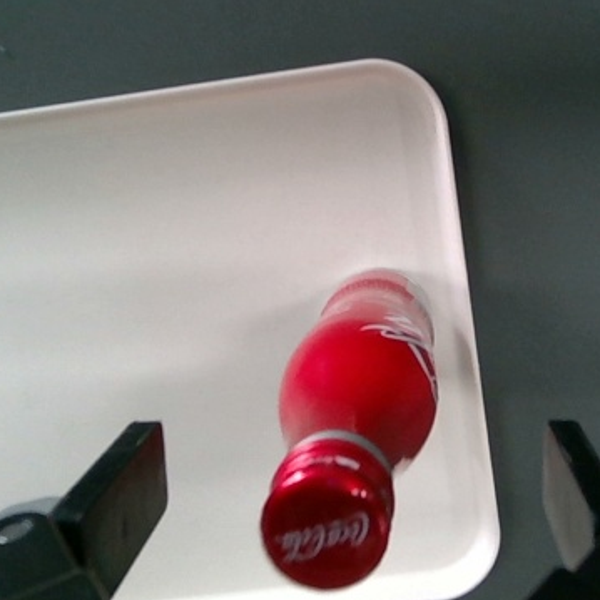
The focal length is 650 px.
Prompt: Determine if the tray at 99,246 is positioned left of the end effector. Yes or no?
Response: yes

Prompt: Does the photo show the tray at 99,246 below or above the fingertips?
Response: above

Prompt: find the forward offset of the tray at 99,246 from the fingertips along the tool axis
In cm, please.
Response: 16.6cm

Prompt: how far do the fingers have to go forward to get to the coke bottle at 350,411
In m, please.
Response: 0.015m

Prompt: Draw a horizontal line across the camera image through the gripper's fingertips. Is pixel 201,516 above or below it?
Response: below

